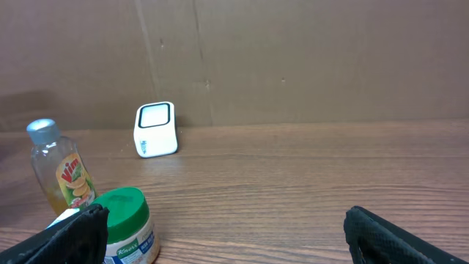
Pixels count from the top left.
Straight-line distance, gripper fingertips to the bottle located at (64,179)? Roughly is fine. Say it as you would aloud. three hundred twenty-eight millimetres
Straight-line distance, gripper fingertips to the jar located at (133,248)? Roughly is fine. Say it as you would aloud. two hundred eighteen millimetres
